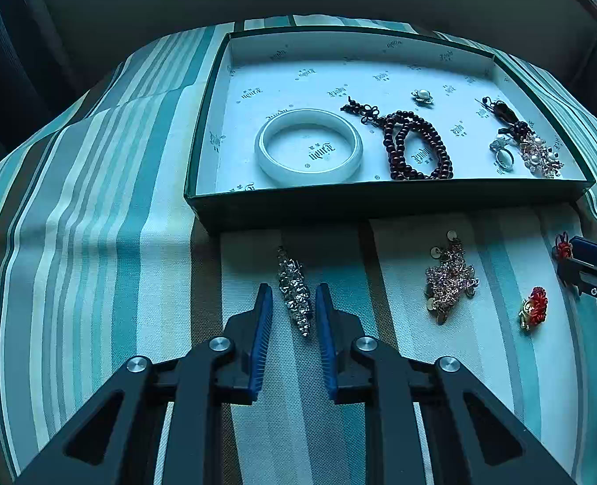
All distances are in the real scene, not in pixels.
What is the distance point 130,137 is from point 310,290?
19.5 cm

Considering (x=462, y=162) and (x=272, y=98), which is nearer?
(x=462, y=162)

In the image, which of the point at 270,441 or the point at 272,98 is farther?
the point at 272,98

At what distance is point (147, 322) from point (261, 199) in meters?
0.09

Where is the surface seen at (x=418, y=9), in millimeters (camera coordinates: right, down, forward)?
(307, -576, 436)

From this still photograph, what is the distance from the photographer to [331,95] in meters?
0.20

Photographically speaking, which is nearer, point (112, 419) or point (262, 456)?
point (112, 419)

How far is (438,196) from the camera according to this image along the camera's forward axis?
131 mm

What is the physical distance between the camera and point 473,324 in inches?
4.79

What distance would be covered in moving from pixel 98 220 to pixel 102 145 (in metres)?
0.09

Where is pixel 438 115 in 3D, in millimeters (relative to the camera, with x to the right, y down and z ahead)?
(123, -109, 194)

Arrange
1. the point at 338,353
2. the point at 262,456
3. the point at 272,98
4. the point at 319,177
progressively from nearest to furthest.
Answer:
the point at 338,353, the point at 262,456, the point at 319,177, the point at 272,98

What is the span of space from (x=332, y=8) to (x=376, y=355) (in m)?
0.69

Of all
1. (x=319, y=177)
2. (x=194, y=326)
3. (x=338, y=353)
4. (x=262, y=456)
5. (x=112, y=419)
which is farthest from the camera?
(x=319, y=177)

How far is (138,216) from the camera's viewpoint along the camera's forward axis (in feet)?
0.49

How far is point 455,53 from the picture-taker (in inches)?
8.85

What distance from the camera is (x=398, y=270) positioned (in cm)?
13.6

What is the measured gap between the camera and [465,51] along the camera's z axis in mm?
220

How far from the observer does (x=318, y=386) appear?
0.370ft

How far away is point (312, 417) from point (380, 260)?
0.09m

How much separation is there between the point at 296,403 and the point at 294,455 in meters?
0.03

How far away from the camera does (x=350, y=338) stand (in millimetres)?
84

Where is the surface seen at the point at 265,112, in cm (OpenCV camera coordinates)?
(-2.5, -10.0, 19.1)
